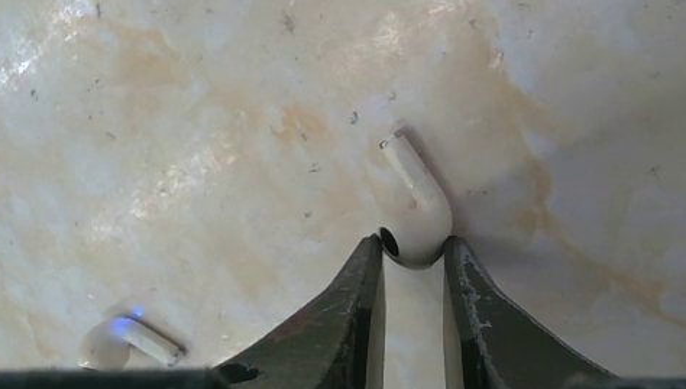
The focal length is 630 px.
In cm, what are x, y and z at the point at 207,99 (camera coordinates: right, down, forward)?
(-3.4, -2.5, 16.9)

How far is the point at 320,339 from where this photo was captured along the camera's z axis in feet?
0.293

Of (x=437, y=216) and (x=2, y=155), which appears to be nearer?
(x=437, y=216)

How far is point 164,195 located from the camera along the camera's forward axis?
18.8 centimetres

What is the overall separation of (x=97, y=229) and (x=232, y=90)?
0.073 m

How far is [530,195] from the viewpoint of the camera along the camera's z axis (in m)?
0.137

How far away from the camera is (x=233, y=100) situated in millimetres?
165

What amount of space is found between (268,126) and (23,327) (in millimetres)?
139

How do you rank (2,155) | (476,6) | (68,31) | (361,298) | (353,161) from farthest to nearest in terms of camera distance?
(2,155) → (68,31) → (353,161) → (476,6) → (361,298)

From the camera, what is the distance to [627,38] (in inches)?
4.56

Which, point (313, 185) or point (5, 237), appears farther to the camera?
point (5, 237)

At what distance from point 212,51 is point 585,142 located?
94 mm

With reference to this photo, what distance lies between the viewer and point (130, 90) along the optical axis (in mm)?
180

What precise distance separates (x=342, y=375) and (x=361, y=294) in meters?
0.032

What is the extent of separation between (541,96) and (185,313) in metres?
0.129

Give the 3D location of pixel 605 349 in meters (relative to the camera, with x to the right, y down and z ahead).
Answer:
(0.062, 0.037, 0.142)

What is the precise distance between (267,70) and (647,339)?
0.111 m

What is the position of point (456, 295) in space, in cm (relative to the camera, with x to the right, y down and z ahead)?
(1.9, 1.7, 10.6)

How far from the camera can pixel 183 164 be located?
18.0cm

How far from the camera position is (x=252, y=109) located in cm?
16.4

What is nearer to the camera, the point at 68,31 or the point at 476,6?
the point at 476,6

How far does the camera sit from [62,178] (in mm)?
205

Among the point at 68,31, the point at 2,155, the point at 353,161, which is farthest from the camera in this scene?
the point at 2,155
